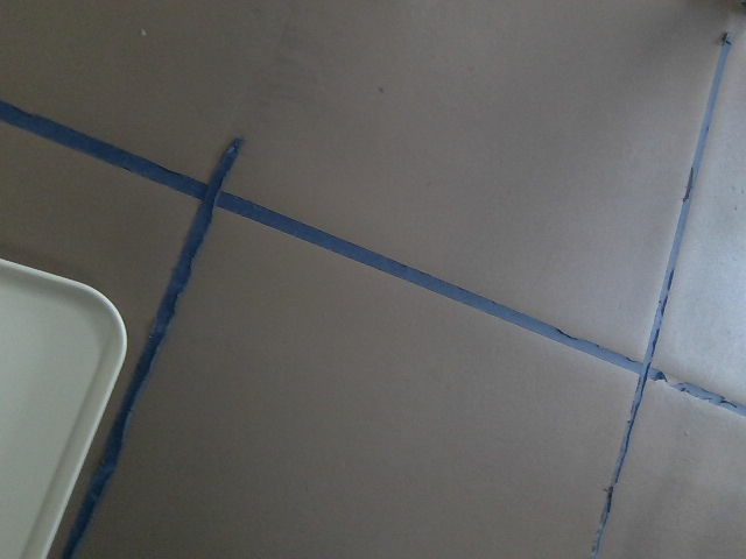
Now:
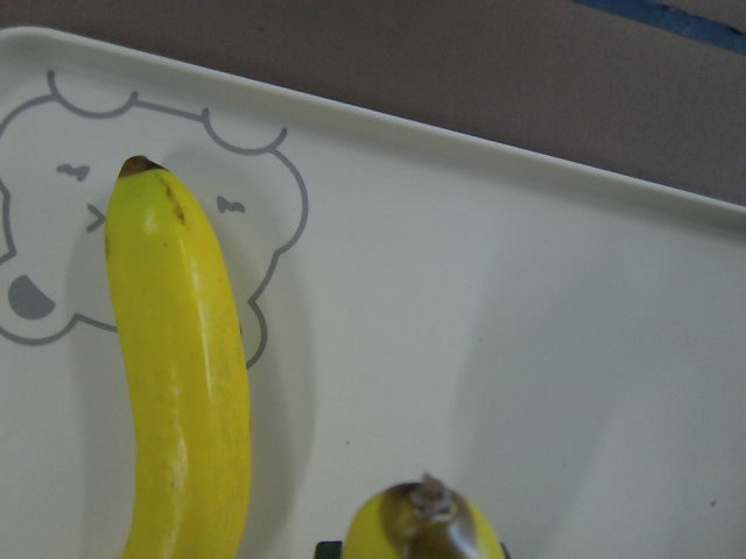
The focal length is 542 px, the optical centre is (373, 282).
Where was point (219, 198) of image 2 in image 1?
out of view
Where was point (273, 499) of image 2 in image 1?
out of view
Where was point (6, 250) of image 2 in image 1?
out of view
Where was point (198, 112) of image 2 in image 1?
out of view
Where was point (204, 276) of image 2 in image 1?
out of view
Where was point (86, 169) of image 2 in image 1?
out of view
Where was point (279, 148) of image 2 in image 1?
out of view
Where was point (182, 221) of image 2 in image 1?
out of view
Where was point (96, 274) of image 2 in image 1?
out of view
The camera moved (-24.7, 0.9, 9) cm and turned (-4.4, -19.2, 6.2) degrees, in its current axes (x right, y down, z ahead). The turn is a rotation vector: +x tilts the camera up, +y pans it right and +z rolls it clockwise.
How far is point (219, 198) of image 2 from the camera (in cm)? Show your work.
Same point in image 1: out of view, so can't triangulate
Depth by eye ≈ 20.4 cm
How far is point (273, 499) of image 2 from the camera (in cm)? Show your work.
Same point in image 1: out of view, so can't triangulate
Depth by eye ≈ 21.2 cm
